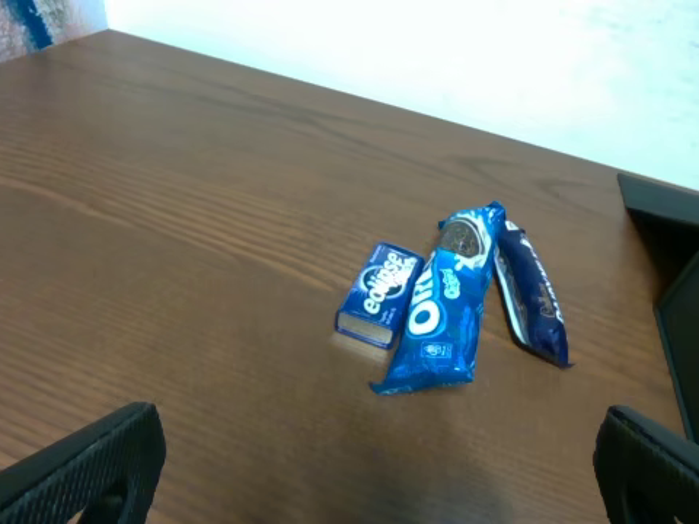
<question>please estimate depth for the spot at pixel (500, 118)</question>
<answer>60.3 centimeters</answer>
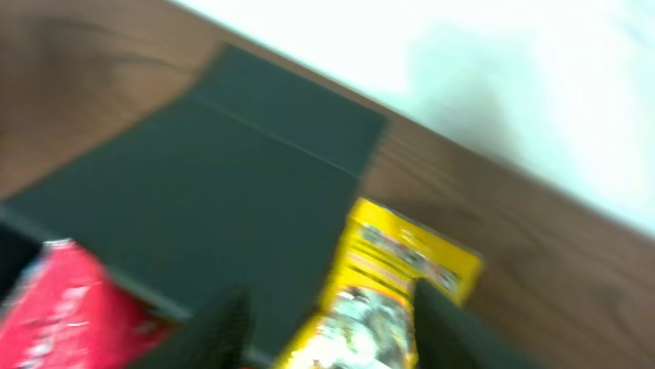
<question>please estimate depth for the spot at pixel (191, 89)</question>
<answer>33.6 centimeters</answer>
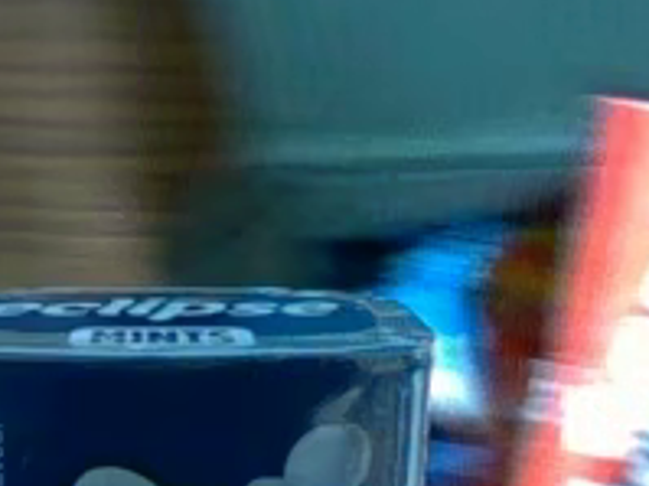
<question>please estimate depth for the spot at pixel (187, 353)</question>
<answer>6.8 centimeters</answer>
